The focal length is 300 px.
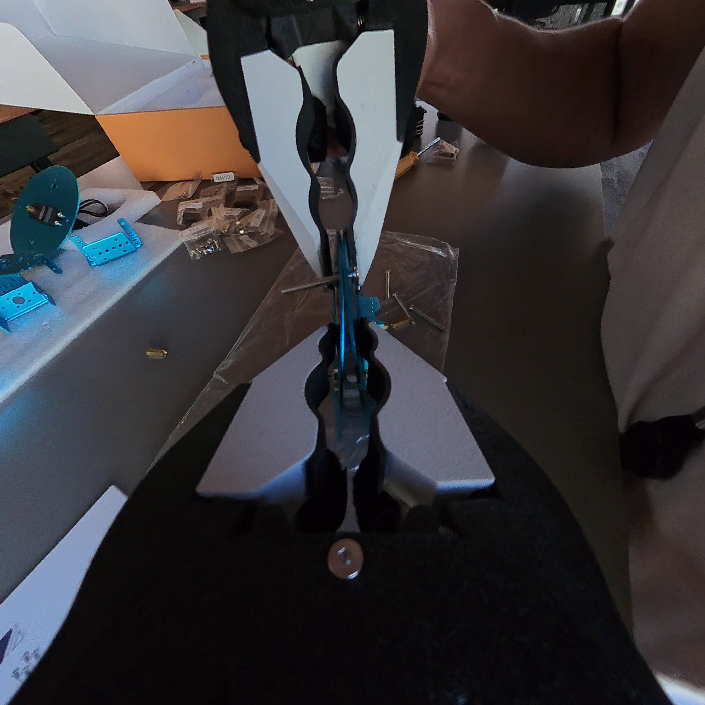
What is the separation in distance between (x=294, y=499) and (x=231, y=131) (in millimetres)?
474

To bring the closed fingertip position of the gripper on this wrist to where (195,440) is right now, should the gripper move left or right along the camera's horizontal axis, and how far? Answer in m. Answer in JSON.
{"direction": "left", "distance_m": 0.040}

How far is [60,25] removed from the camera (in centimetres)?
56.8

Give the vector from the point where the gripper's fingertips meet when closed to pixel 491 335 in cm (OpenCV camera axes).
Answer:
(11.4, 0.0, 9.0)

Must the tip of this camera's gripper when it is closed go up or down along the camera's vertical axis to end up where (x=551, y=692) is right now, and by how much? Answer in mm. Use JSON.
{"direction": "down", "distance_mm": 57}

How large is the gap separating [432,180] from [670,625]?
44.6cm

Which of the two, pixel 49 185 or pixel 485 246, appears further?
pixel 49 185

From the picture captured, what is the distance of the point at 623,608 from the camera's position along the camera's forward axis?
142mm

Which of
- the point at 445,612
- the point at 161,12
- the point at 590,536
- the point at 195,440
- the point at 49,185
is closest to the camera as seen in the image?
the point at 445,612

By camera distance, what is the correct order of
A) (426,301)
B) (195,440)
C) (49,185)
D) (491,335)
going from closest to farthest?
1. (195,440)
2. (491,335)
3. (426,301)
4. (49,185)

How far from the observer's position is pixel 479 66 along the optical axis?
0.768 ft

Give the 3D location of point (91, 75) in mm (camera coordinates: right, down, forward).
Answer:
(-423, -450, 480)

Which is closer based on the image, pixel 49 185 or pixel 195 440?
pixel 195 440

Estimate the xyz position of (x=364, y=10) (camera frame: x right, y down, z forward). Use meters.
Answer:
(0.005, -0.143, 0.124)

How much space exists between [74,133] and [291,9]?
416.2cm

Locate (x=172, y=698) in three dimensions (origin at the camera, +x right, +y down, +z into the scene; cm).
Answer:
(-2.2, 4.3, 3.7)

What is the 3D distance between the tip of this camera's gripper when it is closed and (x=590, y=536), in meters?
0.173

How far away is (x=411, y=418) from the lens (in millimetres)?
82

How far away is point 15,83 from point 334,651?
66.6 centimetres

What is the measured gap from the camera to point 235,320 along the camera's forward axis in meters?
0.274

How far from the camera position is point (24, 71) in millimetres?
365

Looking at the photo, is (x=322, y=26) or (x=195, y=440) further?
(x=322, y=26)

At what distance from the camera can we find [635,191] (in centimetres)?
24.8

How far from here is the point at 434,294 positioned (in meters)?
0.274

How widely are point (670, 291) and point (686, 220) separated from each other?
4.0 centimetres

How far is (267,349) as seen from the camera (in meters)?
0.251

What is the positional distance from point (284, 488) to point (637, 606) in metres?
0.202
